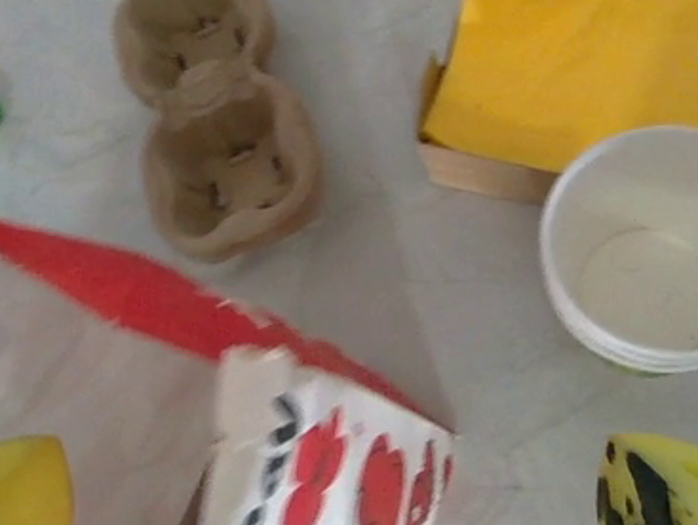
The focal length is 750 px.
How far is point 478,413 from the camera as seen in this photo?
1.366ft

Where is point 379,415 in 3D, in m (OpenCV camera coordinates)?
(0.011, 0.054, 0.272)

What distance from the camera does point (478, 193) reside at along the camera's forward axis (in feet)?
1.478

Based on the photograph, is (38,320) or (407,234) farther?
(407,234)

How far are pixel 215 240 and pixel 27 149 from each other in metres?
0.232

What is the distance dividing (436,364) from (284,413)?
248mm

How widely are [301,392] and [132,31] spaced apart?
0.372 metres

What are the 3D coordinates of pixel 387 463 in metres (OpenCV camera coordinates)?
(0.014, 0.075, 0.291)

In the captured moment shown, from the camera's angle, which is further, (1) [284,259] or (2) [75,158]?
(2) [75,158]

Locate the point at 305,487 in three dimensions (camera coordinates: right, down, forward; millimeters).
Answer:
(-13, 63, 216)

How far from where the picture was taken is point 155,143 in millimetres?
457

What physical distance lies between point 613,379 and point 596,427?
0.026 m

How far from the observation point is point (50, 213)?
1.769 ft

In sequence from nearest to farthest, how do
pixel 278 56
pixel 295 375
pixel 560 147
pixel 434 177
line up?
pixel 295 375 < pixel 560 147 < pixel 434 177 < pixel 278 56

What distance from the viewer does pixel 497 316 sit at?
42.8cm

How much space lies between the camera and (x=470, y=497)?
1.333ft

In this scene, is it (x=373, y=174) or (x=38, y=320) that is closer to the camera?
(x=38, y=320)

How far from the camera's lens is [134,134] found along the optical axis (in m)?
0.538

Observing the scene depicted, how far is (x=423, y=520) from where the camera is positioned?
364 mm

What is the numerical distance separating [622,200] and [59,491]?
0.290 m

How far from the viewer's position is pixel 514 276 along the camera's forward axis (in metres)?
0.431

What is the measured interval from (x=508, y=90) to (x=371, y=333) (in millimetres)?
162

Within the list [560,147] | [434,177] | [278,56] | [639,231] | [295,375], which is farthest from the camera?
[278,56]
